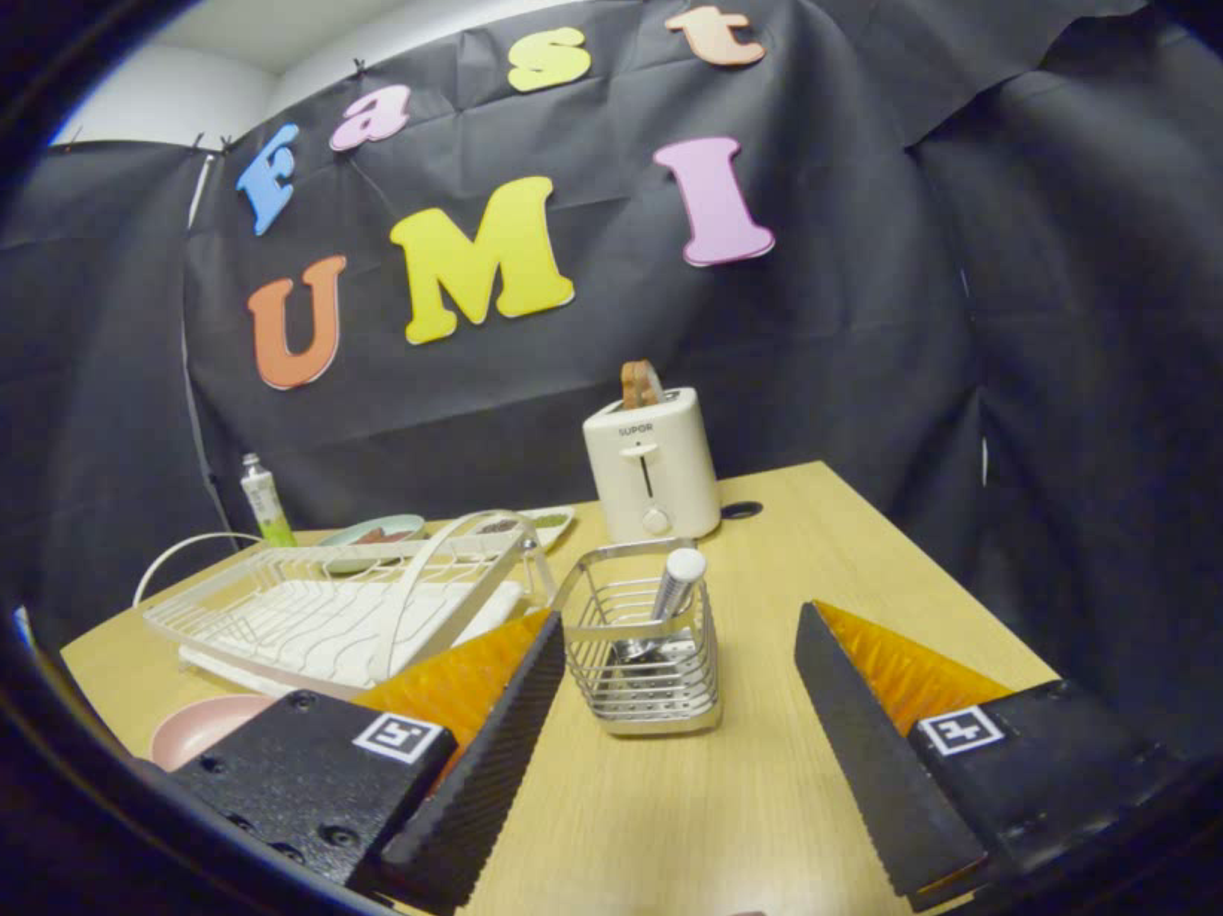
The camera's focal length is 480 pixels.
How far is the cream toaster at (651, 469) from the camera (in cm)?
49.6
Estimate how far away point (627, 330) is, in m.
0.792
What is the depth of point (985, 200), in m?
0.583
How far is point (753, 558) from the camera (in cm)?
43.4
